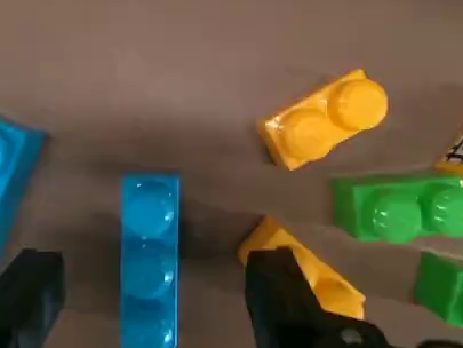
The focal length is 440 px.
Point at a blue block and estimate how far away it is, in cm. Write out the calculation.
Location: (150, 268)
Endpoints: (121, 267), (179, 268)
Apparent span = sqrt((179 - 121)^2 + (268 - 267)^2) = 58 px
True span: about 2.9 cm
Depth = focal length * true span / apparent span = 440 * 2.9 / 58 = 22.0 cm
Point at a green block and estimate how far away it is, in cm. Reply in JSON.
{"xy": [406, 210], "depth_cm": 22.5}
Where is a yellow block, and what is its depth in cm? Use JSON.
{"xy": [326, 119], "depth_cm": 22.5}
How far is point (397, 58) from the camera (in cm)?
28.1
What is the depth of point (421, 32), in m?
0.282
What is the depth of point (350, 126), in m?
0.228
